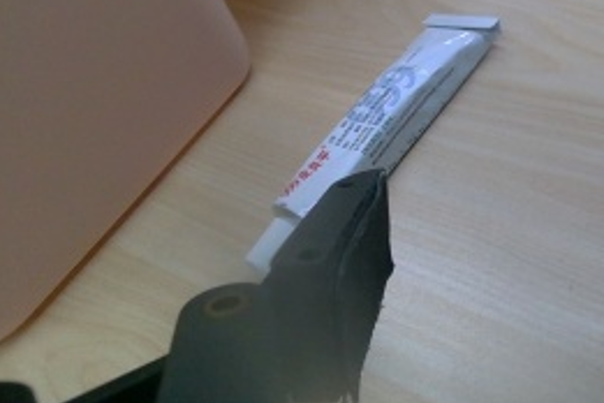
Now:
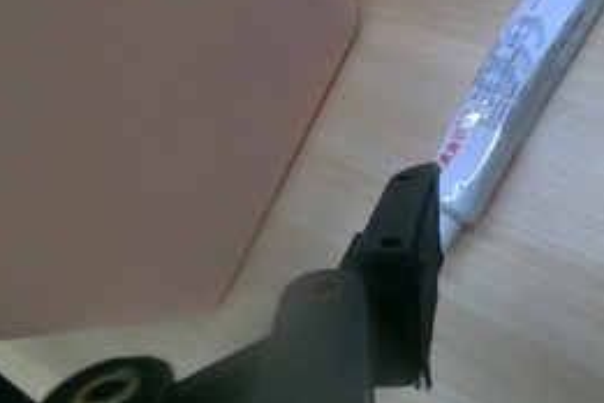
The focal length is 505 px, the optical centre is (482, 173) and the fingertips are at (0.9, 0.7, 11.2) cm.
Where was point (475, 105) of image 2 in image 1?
[343, 131]
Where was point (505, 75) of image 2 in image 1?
[375, 107]
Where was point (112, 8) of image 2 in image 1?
out of view
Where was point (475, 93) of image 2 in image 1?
[344, 122]
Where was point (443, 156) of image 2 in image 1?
[302, 173]
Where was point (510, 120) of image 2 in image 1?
[373, 143]
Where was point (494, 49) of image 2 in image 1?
[368, 90]
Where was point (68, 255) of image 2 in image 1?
out of view
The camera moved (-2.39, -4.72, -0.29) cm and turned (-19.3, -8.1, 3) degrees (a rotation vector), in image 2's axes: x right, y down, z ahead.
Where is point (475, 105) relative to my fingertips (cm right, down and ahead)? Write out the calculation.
Same point in image 1: (343, 131)
Lens distortion: small
Without the rotation = (343, 131) rotated by (19.3, 8.1, -3) degrees = (403, -42)
Shift in y = -42 - 105 = -147 px
Pixels from centre = -42 - 173 = -215 px
Depth = (focal length · move down - pixels from centre · move ahead) / shift = (505 · (-4.72) - (-215) · (-0.29)) / (-147) = (-2383.6 - 62.35) / (-147) = -2445.95 / (-147) = 16.6 cm
Right of the camera = (x - centre x) · depth / focal length = (475 - 482) · 16.6 / 505 = -0.2 cm
Down from the camera = (y - centre y) · depth / focal length = (105 - 173) · 16.6 / 505 = -2.2 cm
From the fingertips = (right, down, depth) - fingertips = (-0.2, -2.2, 16.6) - (0.9, 0.7, 11.2) = (-1.1, -2.9, 5.4) cm
Between the fingers? no
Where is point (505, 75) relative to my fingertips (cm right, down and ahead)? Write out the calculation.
Same point in image 1: (375, 107)
Lens distortion: small
Without the rotation = (375, 107) rotated by (19.3, 8.1, -3) degrees = (433, -73)
Shift in y = -73 - 75 = -148 px
Pixels from centre = -73 - 173 = -246 px
Depth = (focal length · move down - pixels from centre · move ahead) / shift = (505 · (-4.72) - (-246) · (-0.29)) / (-148) = (-2383.6 - 71.34) / (-148) = -2454.94 / (-148) = 16.6 cm
Right of the camera = (x - centre x) · depth / focal length = (505 - 482) · 16.6 / 505 = 0.8 cm
Down from the camera = (y - centre y) · depth / focal length = (75 - 173) · 16.6 / 505 = -3.2 cm
From the fingertips = (right, down, depth) - fingertips = (0.8, -3.2, 16.6) - (0.9, 0.7, 11.2) = (-0.1, -3.9, 5.4) cm
Between the fingers? no
